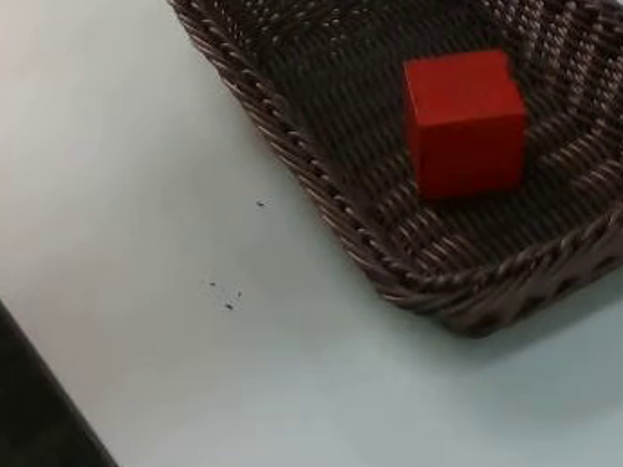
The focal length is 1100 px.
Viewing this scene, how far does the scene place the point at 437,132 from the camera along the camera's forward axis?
50.0cm

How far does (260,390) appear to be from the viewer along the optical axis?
47.7cm

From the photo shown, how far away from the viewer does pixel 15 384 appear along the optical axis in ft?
4.71

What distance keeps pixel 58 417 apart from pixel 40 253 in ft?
2.93

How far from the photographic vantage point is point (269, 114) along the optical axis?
51.9cm

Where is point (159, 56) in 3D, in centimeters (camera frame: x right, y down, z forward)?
(-8.7, -10.2, 65.2)

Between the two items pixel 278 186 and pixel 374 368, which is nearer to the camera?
pixel 374 368

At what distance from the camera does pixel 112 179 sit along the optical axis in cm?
58.1

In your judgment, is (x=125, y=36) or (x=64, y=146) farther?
(x=125, y=36)

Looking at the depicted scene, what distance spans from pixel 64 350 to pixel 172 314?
50 millimetres

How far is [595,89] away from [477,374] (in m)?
0.17

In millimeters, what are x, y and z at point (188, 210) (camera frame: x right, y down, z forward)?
(-62, -12, 560)

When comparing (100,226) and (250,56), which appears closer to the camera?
(100,226)

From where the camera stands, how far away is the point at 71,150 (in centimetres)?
60.0

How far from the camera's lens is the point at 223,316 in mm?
508

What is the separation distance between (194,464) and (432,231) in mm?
157

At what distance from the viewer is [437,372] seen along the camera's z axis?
0.47m

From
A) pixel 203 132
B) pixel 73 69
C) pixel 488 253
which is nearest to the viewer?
pixel 488 253

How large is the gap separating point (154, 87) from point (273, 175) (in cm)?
10.4

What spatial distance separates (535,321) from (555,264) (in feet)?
0.19

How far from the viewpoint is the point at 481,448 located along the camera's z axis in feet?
1.46

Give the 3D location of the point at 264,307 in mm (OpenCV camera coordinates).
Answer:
(-22, 34, 509)

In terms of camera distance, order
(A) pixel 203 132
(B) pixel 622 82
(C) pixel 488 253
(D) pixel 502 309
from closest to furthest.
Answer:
1. (D) pixel 502 309
2. (C) pixel 488 253
3. (B) pixel 622 82
4. (A) pixel 203 132
